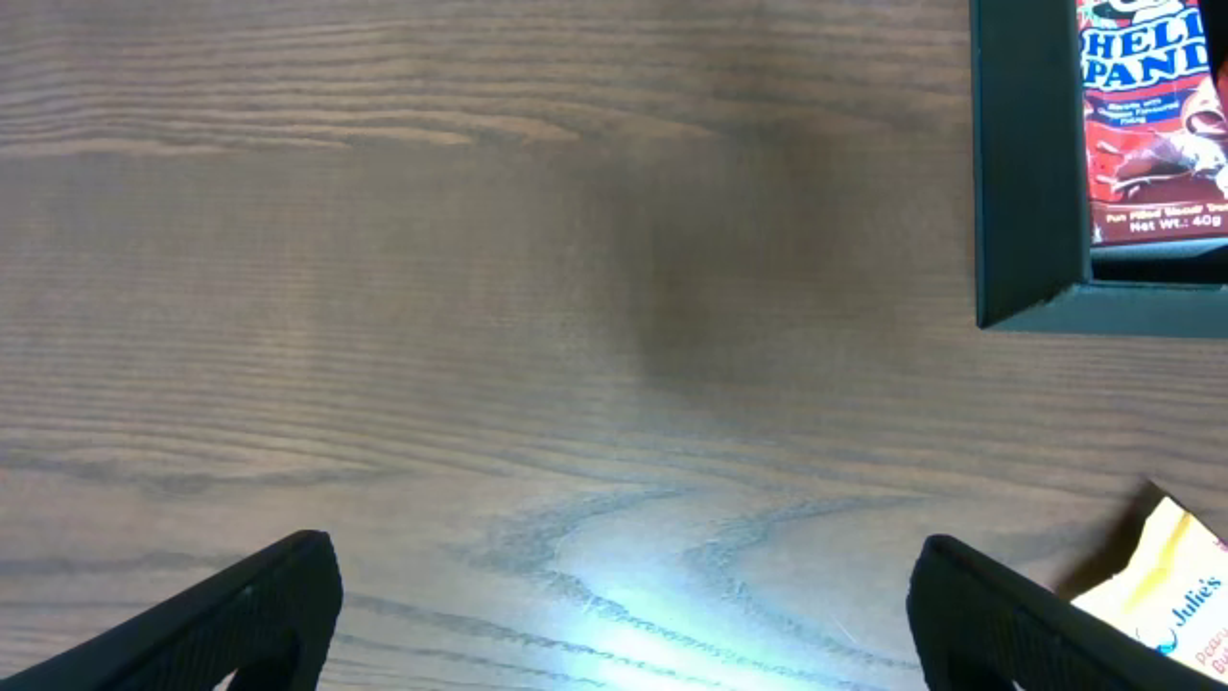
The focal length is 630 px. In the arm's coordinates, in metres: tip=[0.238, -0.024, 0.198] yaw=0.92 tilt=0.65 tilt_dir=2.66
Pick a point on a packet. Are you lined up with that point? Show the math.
Packet: at (1161, 601)
Going straight down, the gripper lands at: (671, 496)
Gap right in the image ≈ 0.197 m
Gap up in the image ≈ -0.037 m
Image right, in the arm's axes = (cos(yaw), sin(yaw)) = (cos(0.92), sin(0.92)) = (0.606, 0.796)
Image up, in the arm's axes = (-sin(yaw), cos(yaw)) = (-0.796, 0.606)
Move = gap right × image right + gap up × image up = 0.197 × (0.606, 0.796) + (-0.037) × (-0.796, 0.606) = (0.149, 0.134) m
Target = tip + move = (0.238, -0.024) + (0.149, 0.134) = (0.387, 0.110) m
Length of the move = √(0.149² + 0.134²) = 0.200 m
Lined up (within 0.02 m)? 0.200 ≥ 0.02, so no
